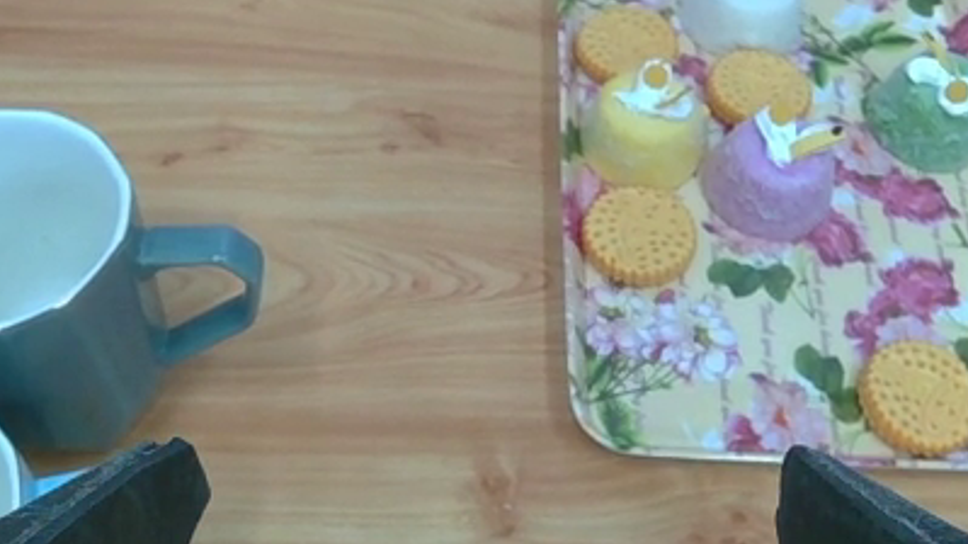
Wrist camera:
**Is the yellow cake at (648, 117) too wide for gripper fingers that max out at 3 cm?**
yep

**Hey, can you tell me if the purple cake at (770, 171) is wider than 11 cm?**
nope

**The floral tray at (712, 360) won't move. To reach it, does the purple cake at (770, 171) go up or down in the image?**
down

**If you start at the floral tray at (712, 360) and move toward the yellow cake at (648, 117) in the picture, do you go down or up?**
up

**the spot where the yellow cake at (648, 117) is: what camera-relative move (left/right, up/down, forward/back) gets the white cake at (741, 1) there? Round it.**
5 cm to the left, 6 cm down and 4 cm back

